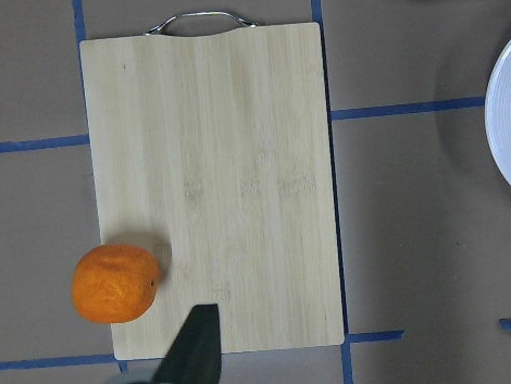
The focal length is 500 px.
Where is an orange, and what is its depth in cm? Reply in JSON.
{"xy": [115, 282], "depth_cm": 45.7}
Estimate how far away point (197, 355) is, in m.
0.124
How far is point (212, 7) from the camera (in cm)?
51.0
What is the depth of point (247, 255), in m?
0.521
